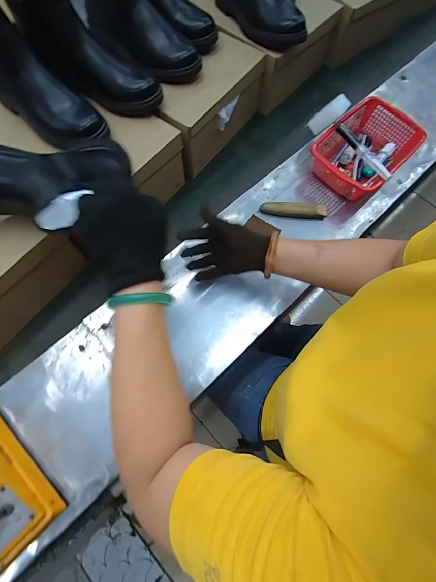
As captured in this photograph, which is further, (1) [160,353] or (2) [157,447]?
(1) [160,353]

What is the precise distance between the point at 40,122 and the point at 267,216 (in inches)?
16.97

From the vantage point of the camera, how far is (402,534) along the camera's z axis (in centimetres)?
13.7

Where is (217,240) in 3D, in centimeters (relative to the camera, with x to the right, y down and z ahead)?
(0.0, -8.0, 46.9)

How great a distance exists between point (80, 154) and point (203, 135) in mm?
278

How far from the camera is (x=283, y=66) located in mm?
638

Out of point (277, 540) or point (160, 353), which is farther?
point (160, 353)

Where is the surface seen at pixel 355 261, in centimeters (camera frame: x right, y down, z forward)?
(19.1, -4.0, 40.3)

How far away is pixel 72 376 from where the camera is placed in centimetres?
47.5

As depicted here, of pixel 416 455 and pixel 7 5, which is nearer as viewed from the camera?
pixel 416 455

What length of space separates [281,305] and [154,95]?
0.432m

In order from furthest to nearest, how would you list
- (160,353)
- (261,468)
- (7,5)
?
(7,5) > (160,353) > (261,468)

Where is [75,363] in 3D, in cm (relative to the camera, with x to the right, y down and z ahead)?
(-23.5, 12.0, 48.3)

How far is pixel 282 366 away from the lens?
56.9 cm

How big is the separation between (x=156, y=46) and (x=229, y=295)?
18.65 inches

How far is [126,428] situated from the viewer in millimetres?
266

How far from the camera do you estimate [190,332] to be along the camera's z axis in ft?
1.710

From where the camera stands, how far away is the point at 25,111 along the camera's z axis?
48.8 cm

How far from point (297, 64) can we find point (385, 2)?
271 millimetres

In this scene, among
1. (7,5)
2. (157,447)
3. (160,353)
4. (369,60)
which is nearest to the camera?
(157,447)

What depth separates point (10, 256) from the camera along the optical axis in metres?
0.435

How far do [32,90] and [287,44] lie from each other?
47.6cm

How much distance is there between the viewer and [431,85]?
0.711 m
